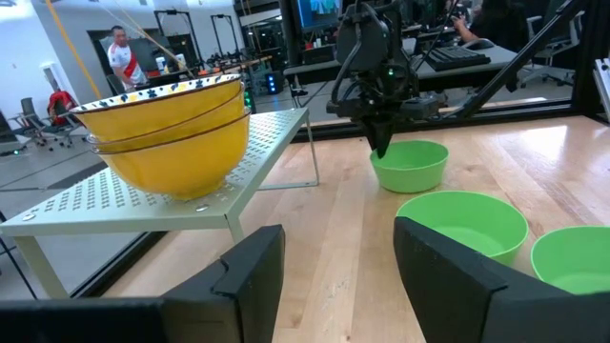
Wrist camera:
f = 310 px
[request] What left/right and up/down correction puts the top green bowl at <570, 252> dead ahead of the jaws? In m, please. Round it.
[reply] 0.22 metres to the right and 0.10 metres down to line up with the top green bowl at <570, 252>.
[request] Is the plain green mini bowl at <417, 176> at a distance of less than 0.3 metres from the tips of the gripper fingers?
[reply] no
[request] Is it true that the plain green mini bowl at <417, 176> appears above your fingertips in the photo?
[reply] Yes.
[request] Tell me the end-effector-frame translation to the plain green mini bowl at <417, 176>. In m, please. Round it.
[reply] In the end effector's own frame, reaching the plain green mini bowl at <417, 176> takes a move of 0.15 metres to the right, 0.10 metres down and 0.32 metres forward.
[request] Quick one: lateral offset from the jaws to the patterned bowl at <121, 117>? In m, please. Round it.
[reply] Just about 0.12 metres to the left.
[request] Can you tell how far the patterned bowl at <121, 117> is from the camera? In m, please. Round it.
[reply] Looks like 0.18 metres.
